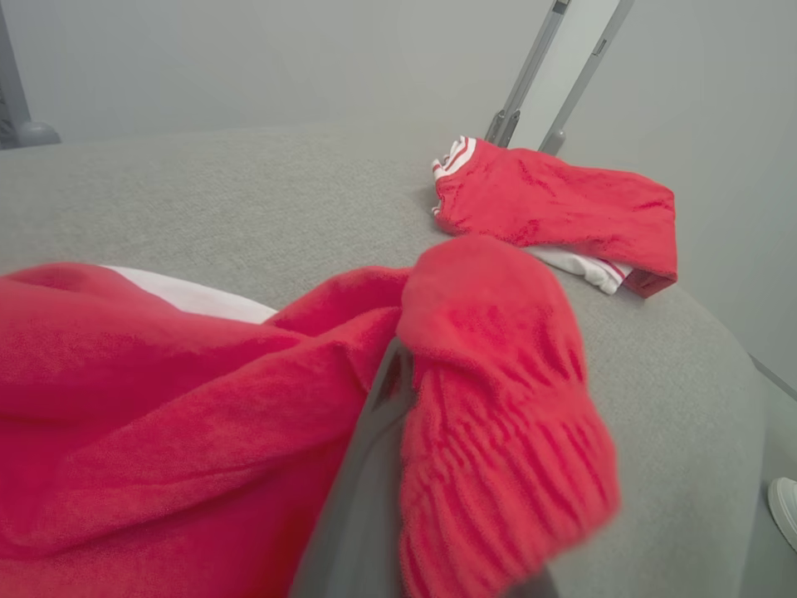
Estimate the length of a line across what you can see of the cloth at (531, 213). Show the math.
Real size: about 20.1 cm
Edge pixels: (436, 192), (675, 245)
Apparent size = sqrt((675 - 436)^2 + (245 - 192)^2) = 245 px
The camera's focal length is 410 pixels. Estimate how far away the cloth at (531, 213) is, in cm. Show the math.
Depth = focal length * real size / apparent size = 410 * 20.1 / 245 = 33.6 cm
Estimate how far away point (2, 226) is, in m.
0.190
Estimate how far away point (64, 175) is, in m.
0.232
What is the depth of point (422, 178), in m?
0.363
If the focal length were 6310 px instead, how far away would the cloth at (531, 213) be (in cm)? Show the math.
Depth = focal length * real size / apparent size = 6310 * 20.1 / 245 = 517.7 cm
